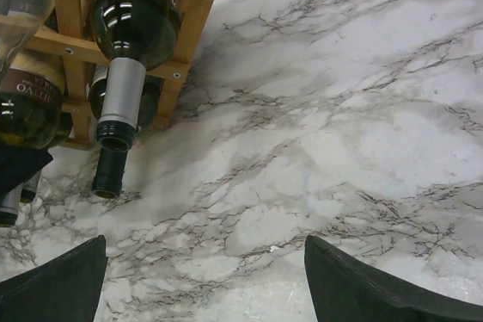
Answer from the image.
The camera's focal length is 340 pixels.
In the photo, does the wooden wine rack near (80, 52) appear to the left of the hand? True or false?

true

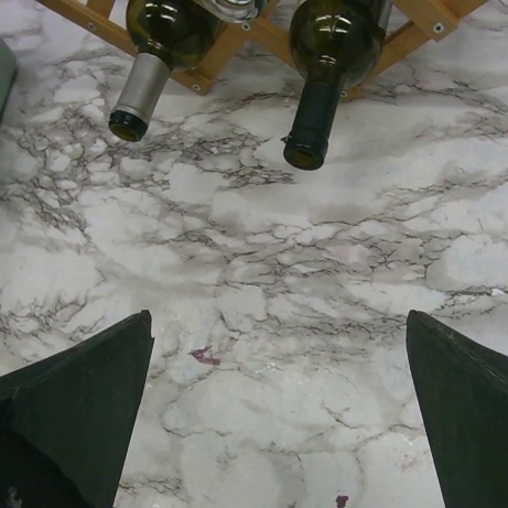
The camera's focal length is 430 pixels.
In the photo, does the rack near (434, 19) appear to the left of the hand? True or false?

false

